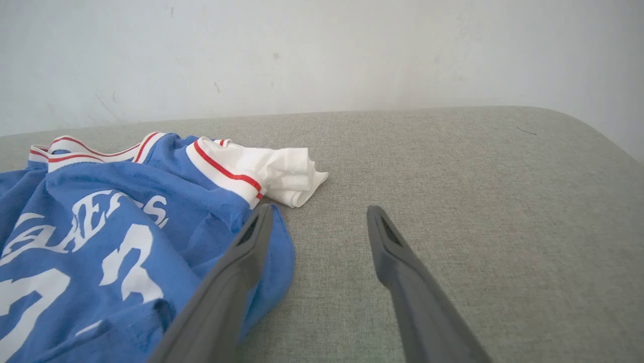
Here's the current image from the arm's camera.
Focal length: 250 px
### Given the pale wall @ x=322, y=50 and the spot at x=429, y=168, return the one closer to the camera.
the spot at x=429, y=168

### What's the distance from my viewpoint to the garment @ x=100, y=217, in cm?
~18.3 cm

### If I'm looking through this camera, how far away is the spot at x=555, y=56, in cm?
~37.5 cm

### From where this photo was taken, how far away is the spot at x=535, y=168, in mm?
~226 mm

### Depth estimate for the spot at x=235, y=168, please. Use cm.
~19.8 cm

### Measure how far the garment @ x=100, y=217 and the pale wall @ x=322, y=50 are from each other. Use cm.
~36.8 cm

